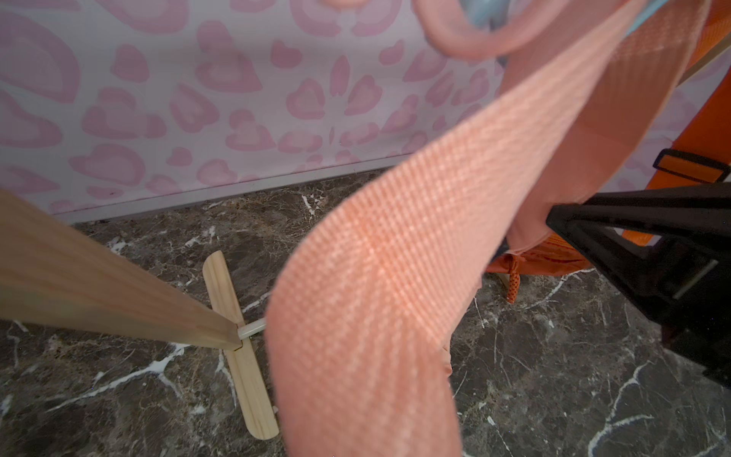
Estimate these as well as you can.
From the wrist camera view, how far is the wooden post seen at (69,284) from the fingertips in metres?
Distance is 0.093 meters.
